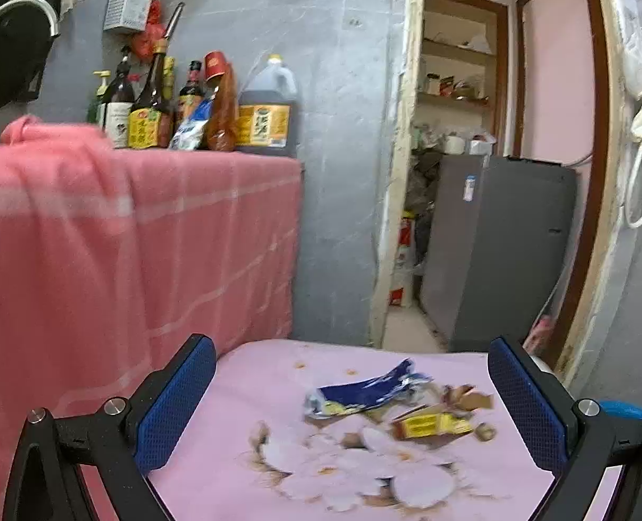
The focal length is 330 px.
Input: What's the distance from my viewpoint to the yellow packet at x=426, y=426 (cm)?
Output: about 26.1 centimeters
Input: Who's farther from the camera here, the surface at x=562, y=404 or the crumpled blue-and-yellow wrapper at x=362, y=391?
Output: the crumpled blue-and-yellow wrapper at x=362, y=391
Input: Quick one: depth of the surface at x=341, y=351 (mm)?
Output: about 422 millimeters
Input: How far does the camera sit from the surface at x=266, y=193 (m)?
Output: about 0.444 meters
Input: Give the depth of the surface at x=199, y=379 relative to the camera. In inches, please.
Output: about 3.8 inches
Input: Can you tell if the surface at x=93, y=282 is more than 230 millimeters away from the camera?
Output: no
